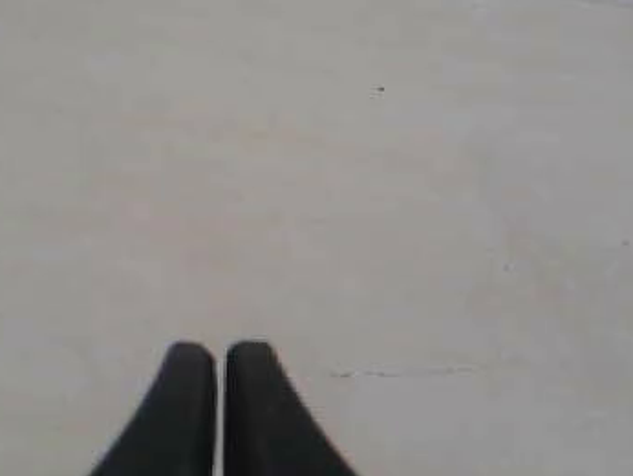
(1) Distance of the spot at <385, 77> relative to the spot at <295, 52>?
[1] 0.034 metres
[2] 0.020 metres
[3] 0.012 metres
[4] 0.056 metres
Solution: 4
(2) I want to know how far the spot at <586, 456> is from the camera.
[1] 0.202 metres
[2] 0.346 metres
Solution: 2
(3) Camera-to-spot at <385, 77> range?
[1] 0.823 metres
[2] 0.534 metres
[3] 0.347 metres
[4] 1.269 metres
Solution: 2
